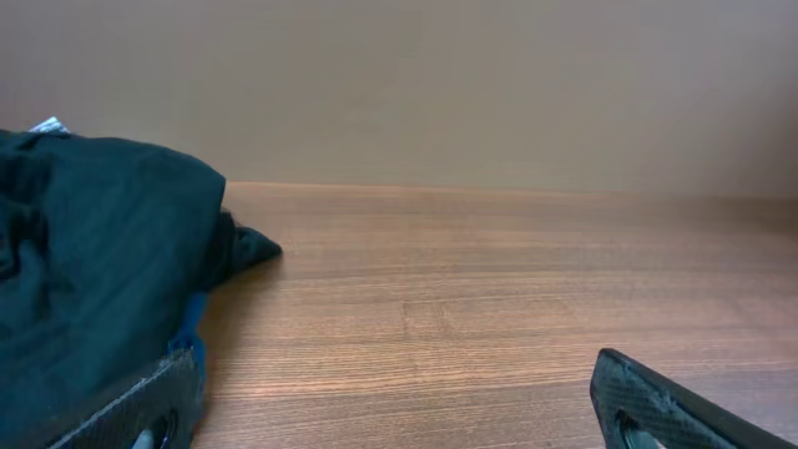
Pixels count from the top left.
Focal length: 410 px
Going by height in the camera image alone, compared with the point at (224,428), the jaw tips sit higher.
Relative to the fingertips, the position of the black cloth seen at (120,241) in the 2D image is higher.
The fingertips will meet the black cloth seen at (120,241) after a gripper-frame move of 20 centimeters left, 6 centimeters down and 18 centimeters forward.
